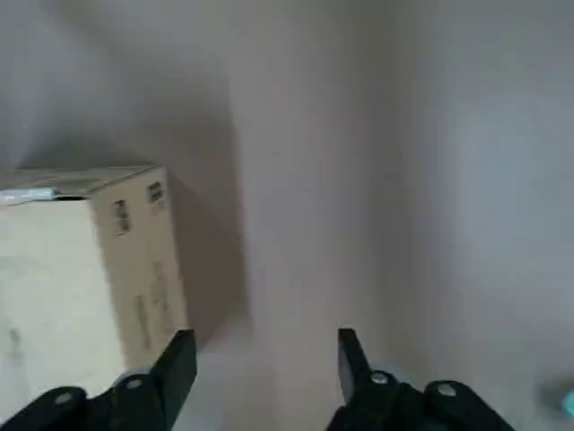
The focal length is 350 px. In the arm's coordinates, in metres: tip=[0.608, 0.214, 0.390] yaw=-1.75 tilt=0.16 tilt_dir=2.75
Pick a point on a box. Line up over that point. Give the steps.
Box: pixel (92, 304)
Spot straight below the gripper: (291, 184)
Gap right in the image ≈ -0.216 m
Gap up in the image ≈ -0.099 m
Image right, in the arm's axes = (cos(yaw), sin(yaw)) = (cos(-1.75), sin(-1.75)) = (-0.178, -0.984)
Image up, in the arm's axes = (-sin(yaw), cos(yaw)) = (0.984, -0.178)
Move = gap right × image right + gap up × image up = -0.216 × (-0.178, -0.984) + (-0.099) × (0.984, -0.178) = (-0.059, 0.230) m
Target = tip + move = (0.608, 0.214) + (-0.059, 0.230) = (0.549, 0.444) m
Length of the move = √((-0.059)² + 0.230²) = 0.237 m
Already lined up (within 0.02 m)? 0.237 ≥ 0.02, so no
